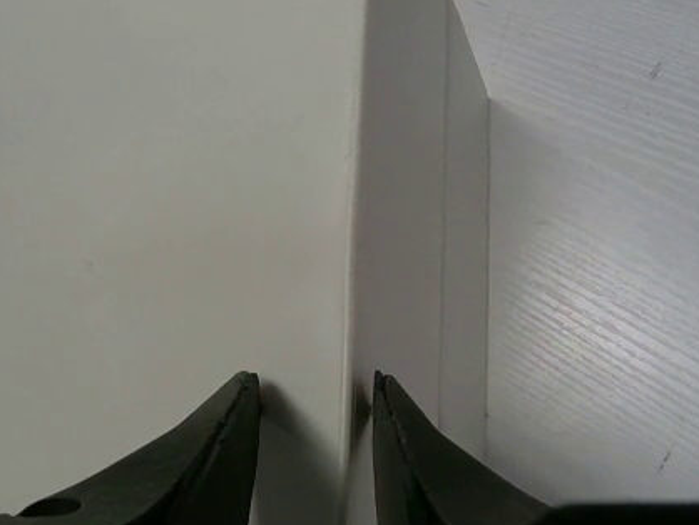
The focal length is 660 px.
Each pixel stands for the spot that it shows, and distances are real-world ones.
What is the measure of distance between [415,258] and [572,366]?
12.4 cm

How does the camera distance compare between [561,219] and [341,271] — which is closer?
[341,271]

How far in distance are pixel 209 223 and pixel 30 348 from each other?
0.203ft

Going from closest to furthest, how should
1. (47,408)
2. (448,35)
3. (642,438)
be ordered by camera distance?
(47,408)
(448,35)
(642,438)

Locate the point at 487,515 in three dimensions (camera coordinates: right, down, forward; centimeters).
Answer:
(1.5, 2.8, 7.0)

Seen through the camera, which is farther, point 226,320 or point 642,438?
point 642,438

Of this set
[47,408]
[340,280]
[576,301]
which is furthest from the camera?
[576,301]

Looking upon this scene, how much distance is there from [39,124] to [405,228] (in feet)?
0.357

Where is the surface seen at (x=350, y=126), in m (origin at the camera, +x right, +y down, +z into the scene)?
(0.000, -0.031, 0.152)

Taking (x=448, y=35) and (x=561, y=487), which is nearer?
(x=448, y=35)

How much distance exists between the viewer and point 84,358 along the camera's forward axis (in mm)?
165

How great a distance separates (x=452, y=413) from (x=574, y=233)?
0.111 metres

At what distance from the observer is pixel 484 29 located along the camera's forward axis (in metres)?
0.322

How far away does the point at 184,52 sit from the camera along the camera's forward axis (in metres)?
0.176

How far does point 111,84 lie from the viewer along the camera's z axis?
18.3 centimetres

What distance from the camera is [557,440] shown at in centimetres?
26.7

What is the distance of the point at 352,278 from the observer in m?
0.143

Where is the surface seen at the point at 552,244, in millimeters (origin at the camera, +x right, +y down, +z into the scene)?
(88, -7, 286)

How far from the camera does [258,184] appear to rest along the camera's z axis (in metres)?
0.158

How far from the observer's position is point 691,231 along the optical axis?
0.267 meters

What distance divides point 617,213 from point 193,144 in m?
0.190

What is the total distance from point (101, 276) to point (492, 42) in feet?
0.744

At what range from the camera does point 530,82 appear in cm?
30.7
